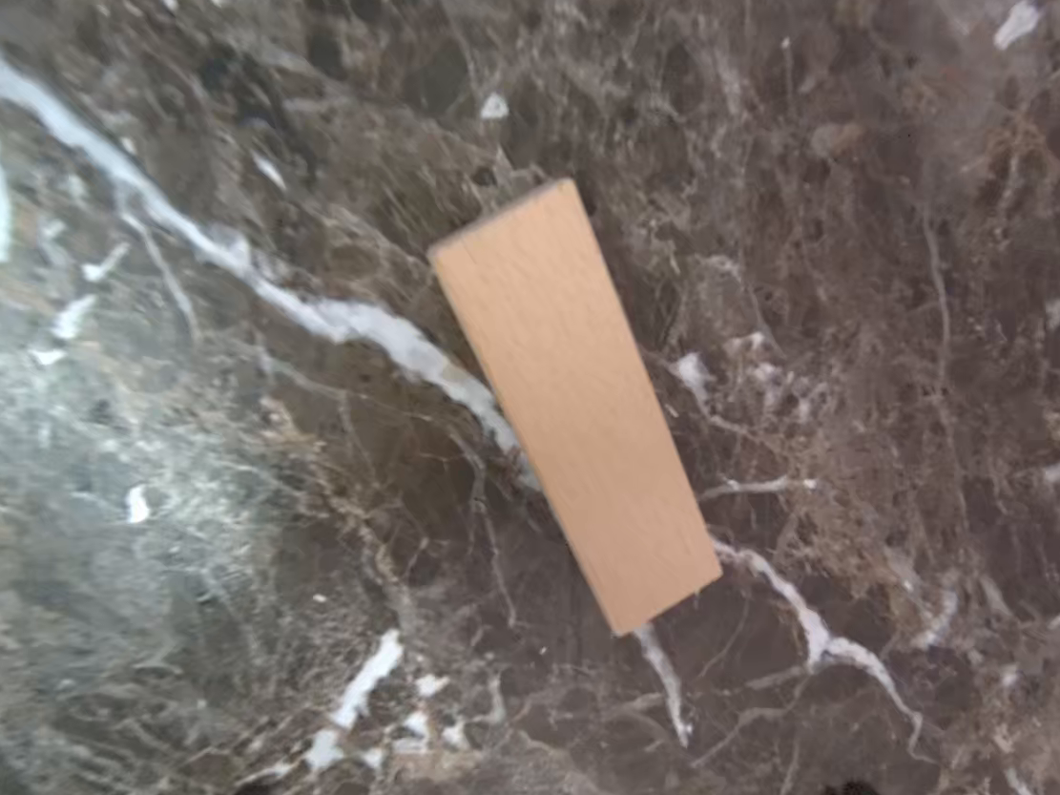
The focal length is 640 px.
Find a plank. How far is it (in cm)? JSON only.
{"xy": [522, 270], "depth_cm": 11.8}
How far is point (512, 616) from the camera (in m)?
0.16
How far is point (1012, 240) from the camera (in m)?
0.16
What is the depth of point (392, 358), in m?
0.13
